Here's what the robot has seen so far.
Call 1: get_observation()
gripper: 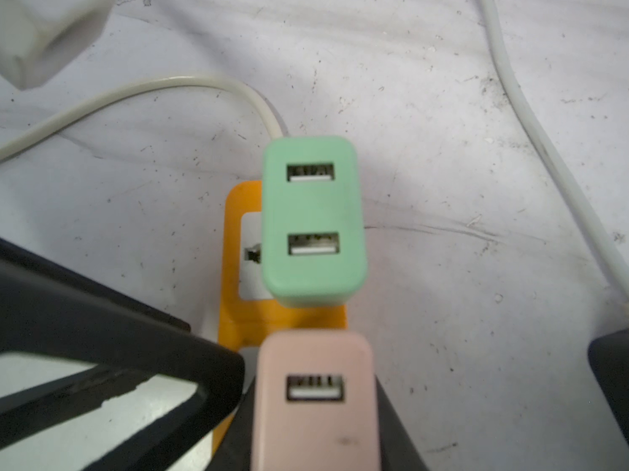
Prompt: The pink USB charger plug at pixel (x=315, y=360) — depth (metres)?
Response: 0.062

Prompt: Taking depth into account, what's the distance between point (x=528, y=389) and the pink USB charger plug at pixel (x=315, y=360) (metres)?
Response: 0.123

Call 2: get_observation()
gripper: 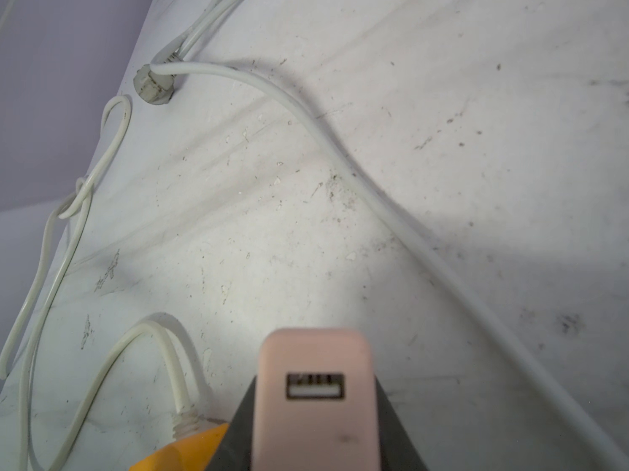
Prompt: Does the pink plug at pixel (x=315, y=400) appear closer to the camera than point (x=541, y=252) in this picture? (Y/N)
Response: Y

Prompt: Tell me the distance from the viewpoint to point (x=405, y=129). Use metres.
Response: 0.133

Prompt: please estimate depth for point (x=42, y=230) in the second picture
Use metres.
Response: 0.398

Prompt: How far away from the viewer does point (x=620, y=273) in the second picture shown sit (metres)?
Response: 0.085

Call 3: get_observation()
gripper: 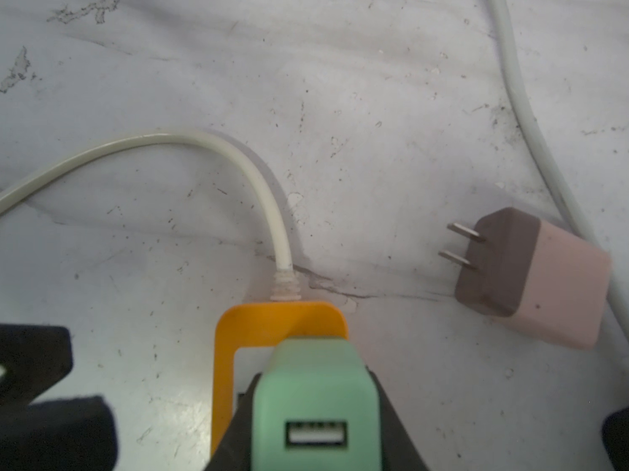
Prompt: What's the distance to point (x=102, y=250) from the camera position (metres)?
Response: 0.142

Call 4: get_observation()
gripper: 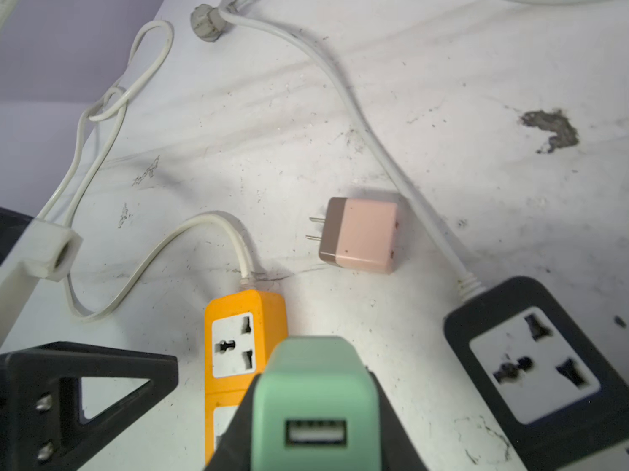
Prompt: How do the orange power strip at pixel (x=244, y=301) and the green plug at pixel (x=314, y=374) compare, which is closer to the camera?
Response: green plug

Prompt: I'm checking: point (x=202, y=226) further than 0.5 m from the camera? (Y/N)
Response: N

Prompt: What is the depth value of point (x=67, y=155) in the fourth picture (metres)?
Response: 0.444

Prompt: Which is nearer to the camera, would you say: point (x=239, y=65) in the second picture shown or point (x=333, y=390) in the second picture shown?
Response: point (x=333, y=390) in the second picture shown

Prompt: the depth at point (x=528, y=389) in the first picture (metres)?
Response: 0.130

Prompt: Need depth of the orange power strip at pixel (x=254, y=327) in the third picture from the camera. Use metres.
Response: 0.104

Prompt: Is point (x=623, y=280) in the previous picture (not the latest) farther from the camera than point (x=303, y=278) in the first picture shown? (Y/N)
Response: Y

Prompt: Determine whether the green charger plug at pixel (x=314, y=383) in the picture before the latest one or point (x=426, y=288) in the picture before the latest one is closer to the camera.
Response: green charger plug at pixel (x=314, y=383) in the picture before the latest one

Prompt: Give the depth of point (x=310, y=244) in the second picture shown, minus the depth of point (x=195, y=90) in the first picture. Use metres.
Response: -0.027

